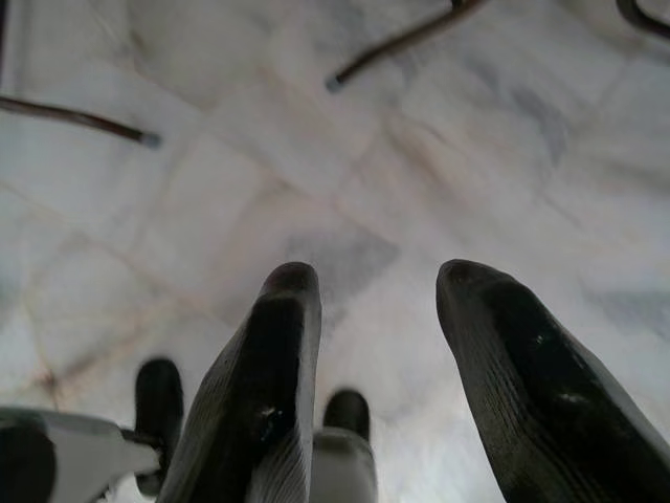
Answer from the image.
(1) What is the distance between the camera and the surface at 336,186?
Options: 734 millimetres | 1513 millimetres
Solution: 734 millimetres
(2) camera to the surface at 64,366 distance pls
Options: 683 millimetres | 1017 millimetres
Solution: 683 millimetres
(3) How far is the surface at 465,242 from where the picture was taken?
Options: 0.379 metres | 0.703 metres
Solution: 0.703 metres
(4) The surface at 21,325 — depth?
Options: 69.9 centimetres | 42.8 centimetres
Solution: 69.9 centimetres
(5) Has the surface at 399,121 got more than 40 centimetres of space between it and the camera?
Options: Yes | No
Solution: Yes
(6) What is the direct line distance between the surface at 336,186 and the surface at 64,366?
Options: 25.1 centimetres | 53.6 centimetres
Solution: 53.6 centimetres
